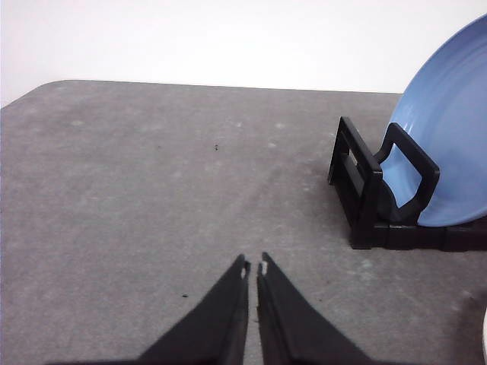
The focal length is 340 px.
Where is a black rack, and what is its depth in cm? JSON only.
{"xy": [381, 224], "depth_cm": 30.7}
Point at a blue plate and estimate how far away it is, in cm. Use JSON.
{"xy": [440, 109], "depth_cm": 36.8}
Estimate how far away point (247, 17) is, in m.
0.654
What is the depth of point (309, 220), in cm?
34.2
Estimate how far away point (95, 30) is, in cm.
67.3
